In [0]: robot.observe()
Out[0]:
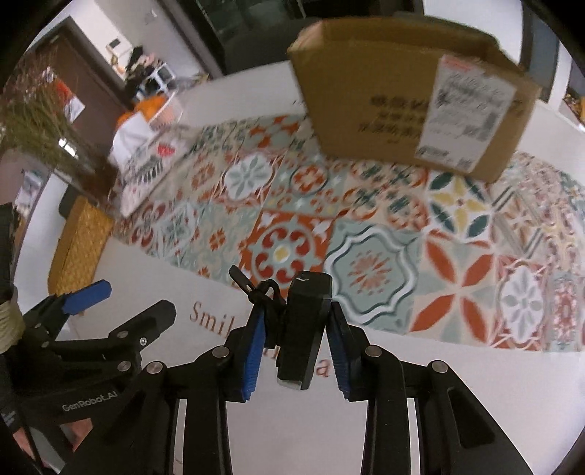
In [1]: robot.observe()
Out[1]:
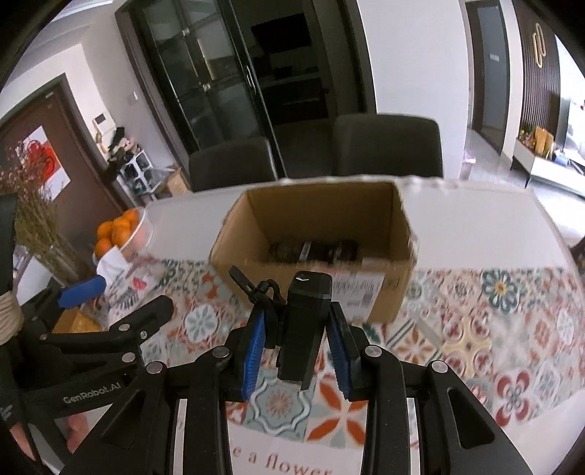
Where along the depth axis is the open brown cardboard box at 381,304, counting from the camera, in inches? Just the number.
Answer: 10.1
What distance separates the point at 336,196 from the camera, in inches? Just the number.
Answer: 12.6
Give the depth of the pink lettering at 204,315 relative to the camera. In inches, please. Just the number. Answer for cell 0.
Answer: 9.4
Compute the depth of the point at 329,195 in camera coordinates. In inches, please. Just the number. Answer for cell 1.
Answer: 12.6
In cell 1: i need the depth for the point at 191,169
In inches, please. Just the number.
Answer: 30.4
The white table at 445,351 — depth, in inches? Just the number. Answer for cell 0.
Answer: 6.1
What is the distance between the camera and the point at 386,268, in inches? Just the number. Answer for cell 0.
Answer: 7.9
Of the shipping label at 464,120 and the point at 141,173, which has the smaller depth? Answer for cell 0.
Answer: shipping label at 464,120
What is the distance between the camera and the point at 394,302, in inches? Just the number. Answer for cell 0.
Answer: 7.4
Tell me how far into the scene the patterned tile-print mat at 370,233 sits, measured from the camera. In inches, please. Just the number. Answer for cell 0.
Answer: 8.6
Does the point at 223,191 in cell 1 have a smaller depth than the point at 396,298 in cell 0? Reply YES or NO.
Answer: NO
